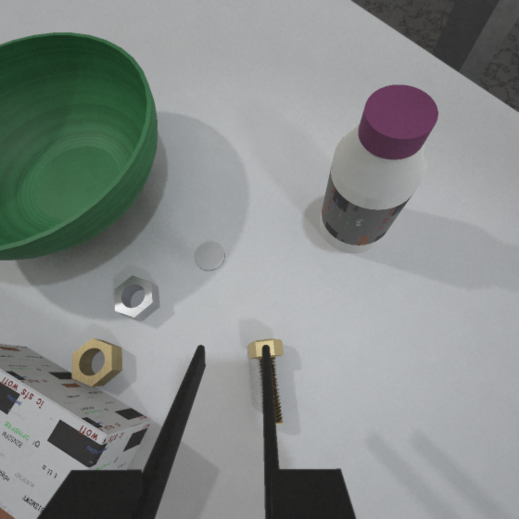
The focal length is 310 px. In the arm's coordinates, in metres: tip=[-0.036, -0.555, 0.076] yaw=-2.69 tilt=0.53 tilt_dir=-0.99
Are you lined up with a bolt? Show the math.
Bolt: pixel (275, 350)
Where the gripper would land: (254, 364)
Error right in the picture ~ 0.014 m
Error up in the picture ~ 0.008 m
Picture right, in the arm's axes = (cos(yaw), sin(yaw)) = (cos(-2.69), sin(-2.69)) = (-0.900, -0.436)
Picture up, in the arm's axes = (-sin(yaw), cos(yaw)) = (0.436, -0.900)
Move = error right * picture right + error up * picture up = 0.014 * (-0.900, -0.436) + 0.008 * (0.436, -0.900) = (-0.009, -0.013) m
Goal = tip + move = (-0.036, -0.555) + (-0.009, -0.013) = (-0.045, -0.568) m
Distance to move = sqrt((-0.009)**2 + (-0.013)**2) = 0.016 m
Lined up (within 0.02 m)? 0.016 < 0.02, so yes
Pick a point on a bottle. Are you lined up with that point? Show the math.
Bottle: pixel (377, 168)
Where the gripper would land: (254, 364)
Error right in the picture ~ 0.065 m
Error up in the picture ~ 0.083 m
Picture right, in the arm's axes = (cos(yaw), sin(yaw)) = (cos(-2.69), sin(-2.69)) = (-0.900, -0.436)
Picture up, in the arm's axes = (-sin(yaw), cos(yaw)) = (0.436, -0.900)
Move = error right * picture right + error up * picture up = 0.065 * (-0.900, -0.436) + 0.083 * (0.436, -0.900) = (-0.022, -0.103) m
Goal = tip + move = (-0.036, -0.555) + (-0.022, -0.103) = (-0.058, -0.658) m
Distance to move = sqrt((-0.022)**2 + (-0.103)**2) = 0.105 m
Lined up (within 0.02 m)? 0.105 >= 0.02, so no
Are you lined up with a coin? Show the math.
Coin: pixel (209, 256)
Where the gripper would land: (254, 364)
Error right in the picture ~ -0.033 m
Error up in the picture ~ 0.076 m
Picture right, in the arm's axes = (cos(yaw), sin(yaw)) = (cos(-2.69), sin(-2.69)) = (-0.900, -0.436)
Picture up, in the arm's axes = (-sin(yaw), cos(yaw)) = (0.436, -0.900)
Move = error right * picture right + error up * picture up = -0.033 * (-0.900, -0.436) + 0.076 * (0.436, -0.900) = (0.063, -0.054) m
Goal = tip + move = (-0.036, -0.555) + (0.063, -0.054) = (0.027, -0.609) m
Distance to move = sqrt(0.063**2 + (-0.054)**2) = 0.083 m
Lined up (within 0.02 m)? 0.083 >= 0.02, so no
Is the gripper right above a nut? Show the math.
Nut: pixel (129, 291)
Where the gripper would land: (254, 364)
Error right in the picture ~ -0.087 m
Error up in the picture ~ 0.049 m
Picture right, in the arm's axes = (cos(yaw), sin(yaw)) = (cos(-2.69), sin(-2.69)) = (-0.900, -0.436)
Picture up, in the arm's axes = (-sin(yaw), cos(yaw)) = (0.436, -0.900)
Move = error right * picture right + error up * picture up = -0.087 * (-0.900, -0.436) + 0.049 * (0.436, -0.900) = (0.100, -0.006) m
Goal = tip + move = (-0.036, -0.555) + (0.100, -0.006) = (0.064, -0.561) m
Distance to move = sqrt(0.100**2 + (-0.006)**2) = 0.100 m
Lined up (within 0.02 m)? 0.100 >= 0.02, so no
